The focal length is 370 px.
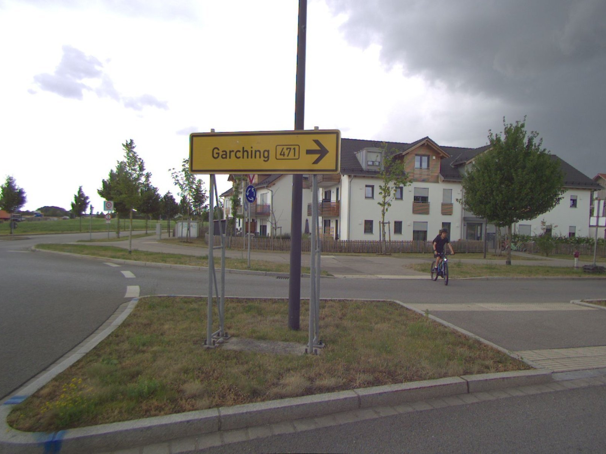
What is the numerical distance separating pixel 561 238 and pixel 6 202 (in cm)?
5261

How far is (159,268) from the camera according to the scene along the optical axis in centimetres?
1152

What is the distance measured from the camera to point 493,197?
1749cm

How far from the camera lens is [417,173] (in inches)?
1288

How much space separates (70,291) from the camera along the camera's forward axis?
24.1ft

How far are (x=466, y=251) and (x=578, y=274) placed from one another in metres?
14.2

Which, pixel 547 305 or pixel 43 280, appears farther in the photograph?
pixel 43 280

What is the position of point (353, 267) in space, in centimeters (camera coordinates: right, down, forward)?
(191, 148, 1411)

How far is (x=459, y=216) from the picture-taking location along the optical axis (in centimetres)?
3367

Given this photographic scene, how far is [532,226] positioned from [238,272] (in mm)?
34032

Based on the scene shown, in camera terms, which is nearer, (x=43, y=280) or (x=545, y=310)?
(x=545, y=310)

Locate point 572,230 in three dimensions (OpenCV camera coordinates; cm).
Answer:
(2657, 38, 3637)

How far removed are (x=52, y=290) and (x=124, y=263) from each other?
5142 mm

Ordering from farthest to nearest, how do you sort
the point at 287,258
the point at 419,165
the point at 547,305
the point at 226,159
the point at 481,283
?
the point at 419,165
the point at 287,258
the point at 481,283
the point at 547,305
the point at 226,159

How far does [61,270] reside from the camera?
10.1 m

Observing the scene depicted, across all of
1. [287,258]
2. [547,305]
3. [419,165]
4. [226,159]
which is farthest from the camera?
[419,165]

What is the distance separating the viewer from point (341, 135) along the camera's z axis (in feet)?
12.9

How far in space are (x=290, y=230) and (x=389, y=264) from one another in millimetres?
27936

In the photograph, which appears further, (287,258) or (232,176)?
(287,258)

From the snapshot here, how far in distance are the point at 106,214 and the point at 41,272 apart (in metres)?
25.9

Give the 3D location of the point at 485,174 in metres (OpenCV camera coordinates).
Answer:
(8.75, -2.43, 17.79)

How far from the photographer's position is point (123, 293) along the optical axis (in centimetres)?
728

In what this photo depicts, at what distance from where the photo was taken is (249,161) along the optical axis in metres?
4.14
